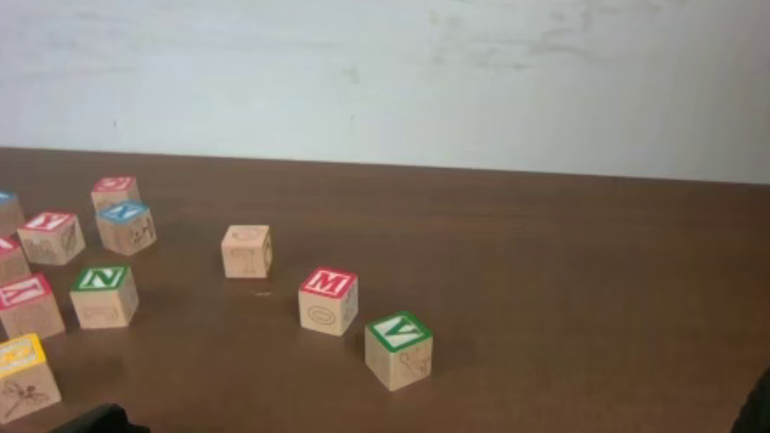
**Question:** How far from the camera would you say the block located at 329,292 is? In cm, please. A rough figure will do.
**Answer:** 37 cm

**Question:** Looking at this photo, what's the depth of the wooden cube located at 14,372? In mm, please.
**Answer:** 299 mm

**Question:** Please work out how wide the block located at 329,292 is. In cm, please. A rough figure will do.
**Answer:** 4 cm

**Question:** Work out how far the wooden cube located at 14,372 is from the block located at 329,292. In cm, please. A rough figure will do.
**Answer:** 18 cm

